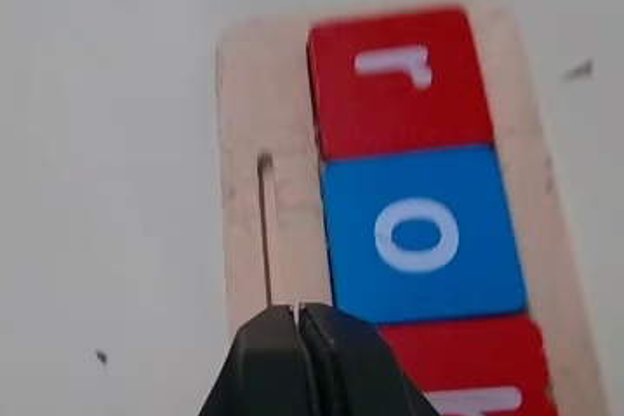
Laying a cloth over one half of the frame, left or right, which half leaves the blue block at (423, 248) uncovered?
left
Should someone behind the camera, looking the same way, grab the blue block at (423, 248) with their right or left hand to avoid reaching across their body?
right
